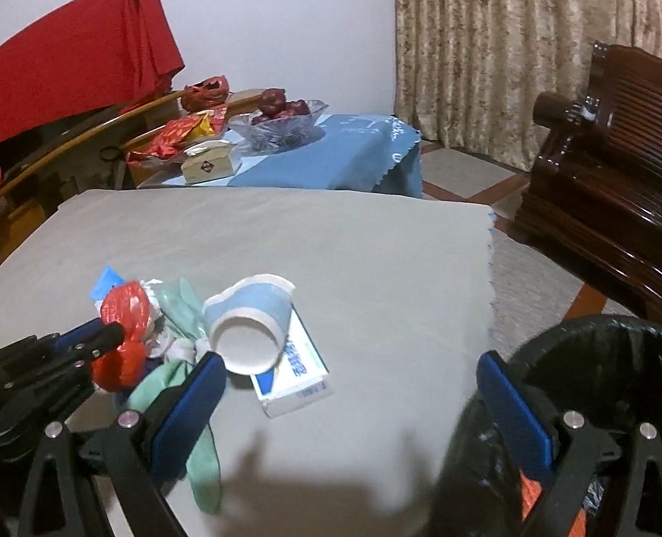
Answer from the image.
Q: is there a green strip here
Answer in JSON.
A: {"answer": true}
